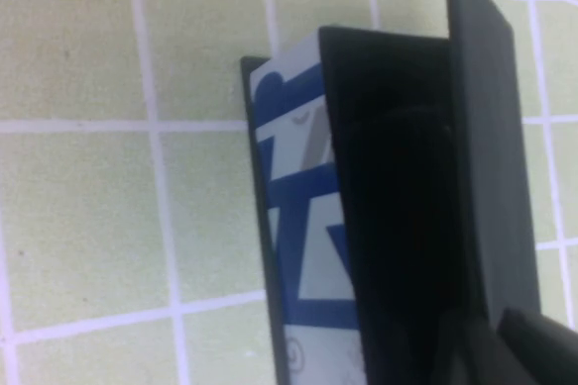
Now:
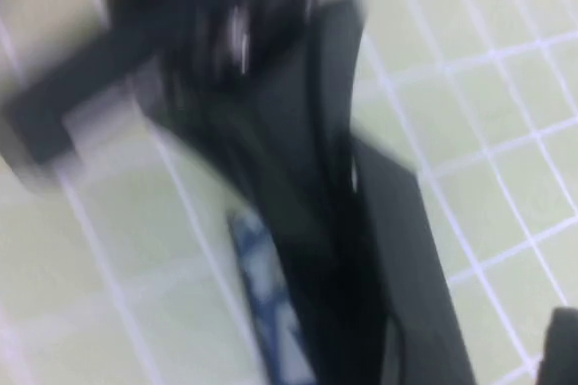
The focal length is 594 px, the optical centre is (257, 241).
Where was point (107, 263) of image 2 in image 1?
[149, 75]
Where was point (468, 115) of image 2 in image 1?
out of view
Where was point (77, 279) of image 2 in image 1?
[104, 82]
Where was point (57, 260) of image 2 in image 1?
[82, 45]
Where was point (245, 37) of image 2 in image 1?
out of view
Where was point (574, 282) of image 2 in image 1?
out of view
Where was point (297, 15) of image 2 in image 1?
out of view
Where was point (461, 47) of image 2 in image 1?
out of view
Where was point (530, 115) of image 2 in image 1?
out of view
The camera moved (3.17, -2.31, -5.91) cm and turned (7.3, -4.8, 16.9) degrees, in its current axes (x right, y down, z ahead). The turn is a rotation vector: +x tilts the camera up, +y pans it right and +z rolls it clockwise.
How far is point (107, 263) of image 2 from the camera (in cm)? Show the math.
Match in image 1: (149, 75)
Lens distortion: small
With the camera's turn undone = (149, 75) rotated by (-7.3, 4.8, -16.9) degrees = (170, 185)
Disparity in y = 185 - 263 = -78 px
Pixels from centre = 185 - 241 = -56 px
Depth = (focal length * move down - pixels from centre * move ahead) / disparity = (594 * (-2.31) - (-56) * (-5.91)) / (-78) = (-1372.14 - 330.96) / (-78) = -1703.1 / (-78) = 21.8 cm
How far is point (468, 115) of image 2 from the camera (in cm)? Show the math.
Match in image 1: out of view, so can't triangulate
Depth ~ 29.8 cm
